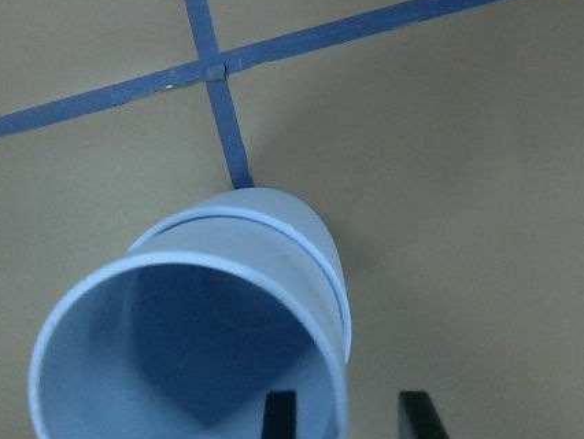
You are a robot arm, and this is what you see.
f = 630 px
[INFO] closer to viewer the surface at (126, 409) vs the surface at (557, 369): the surface at (126, 409)
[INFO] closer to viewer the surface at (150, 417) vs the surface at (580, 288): the surface at (150, 417)
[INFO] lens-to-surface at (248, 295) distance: 11.5 inches
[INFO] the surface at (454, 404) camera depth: 12.1 inches
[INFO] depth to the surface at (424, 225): 11.4 inches
